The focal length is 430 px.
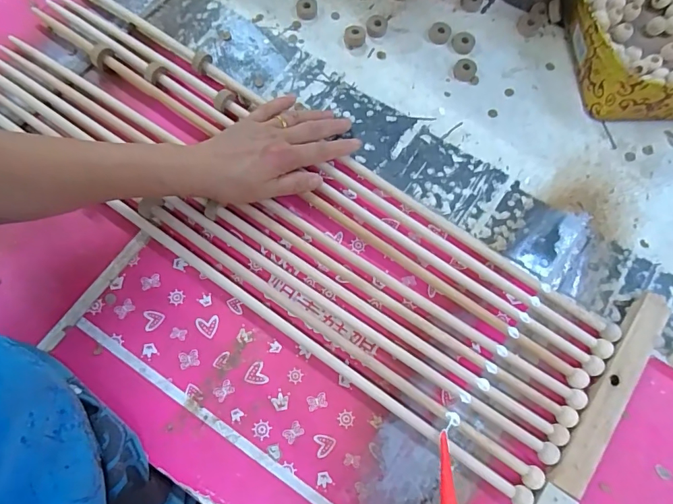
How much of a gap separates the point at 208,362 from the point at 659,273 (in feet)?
1.54

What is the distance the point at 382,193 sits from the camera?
0.46m

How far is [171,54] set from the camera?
483 millimetres

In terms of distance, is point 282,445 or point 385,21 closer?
point 282,445

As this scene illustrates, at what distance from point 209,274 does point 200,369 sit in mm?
92

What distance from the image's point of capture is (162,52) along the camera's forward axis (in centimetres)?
48.2

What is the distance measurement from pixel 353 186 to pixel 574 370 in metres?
0.28

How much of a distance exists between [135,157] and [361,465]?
33.9cm

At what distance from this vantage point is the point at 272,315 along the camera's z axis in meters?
0.41

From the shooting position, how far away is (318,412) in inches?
15.37

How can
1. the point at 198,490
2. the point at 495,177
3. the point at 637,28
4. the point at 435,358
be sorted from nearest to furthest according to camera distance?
the point at 198,490
the point at 435,358
the point at 495,177
the point at 637,28

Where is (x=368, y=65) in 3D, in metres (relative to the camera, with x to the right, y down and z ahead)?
(0.036, -0.220, 0.518)

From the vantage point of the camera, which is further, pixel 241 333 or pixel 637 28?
pixel 637 28

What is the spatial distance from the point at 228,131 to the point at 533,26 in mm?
394

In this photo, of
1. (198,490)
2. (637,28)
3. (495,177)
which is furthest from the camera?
(637,28)

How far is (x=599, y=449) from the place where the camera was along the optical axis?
0.38 meters

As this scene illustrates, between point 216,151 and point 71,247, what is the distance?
0.583ft

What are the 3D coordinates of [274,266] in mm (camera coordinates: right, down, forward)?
(-64, 15, 427)

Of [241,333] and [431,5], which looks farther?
[431,5]

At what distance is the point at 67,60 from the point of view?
1.584 feet

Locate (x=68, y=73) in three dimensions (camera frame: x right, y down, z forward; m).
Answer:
(-0.295, -0.195, 0.464)

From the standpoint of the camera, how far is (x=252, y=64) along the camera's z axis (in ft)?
1.65

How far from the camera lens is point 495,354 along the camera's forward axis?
1.348ft
